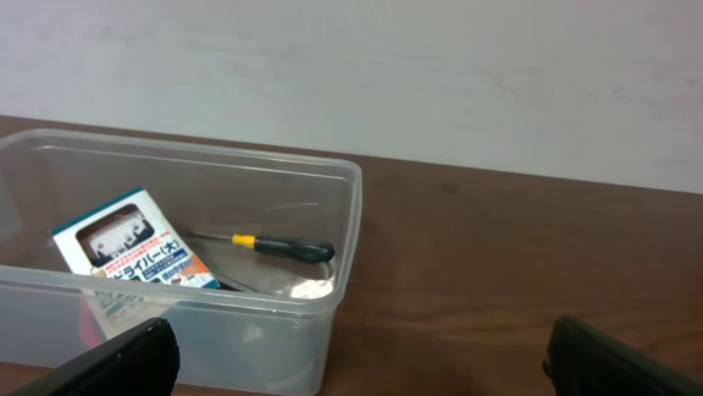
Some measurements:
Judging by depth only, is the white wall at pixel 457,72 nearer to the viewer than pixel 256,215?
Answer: No.
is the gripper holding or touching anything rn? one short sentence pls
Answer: No, the jaws are open and nothing is between them.
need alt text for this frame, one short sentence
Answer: A clear plastic bin with a few items inside sits on a dark wooden surface, seen between two black gripper fingers.
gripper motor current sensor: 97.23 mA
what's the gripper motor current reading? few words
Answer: 97.23 mA
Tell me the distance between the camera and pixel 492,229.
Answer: 46.5 centimetres.
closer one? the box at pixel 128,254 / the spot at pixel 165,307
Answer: The spot at pixel 165,307.
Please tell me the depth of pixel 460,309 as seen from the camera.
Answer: 34.6 centimetres.
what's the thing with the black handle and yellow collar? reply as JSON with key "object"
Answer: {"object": "screwdriver"}
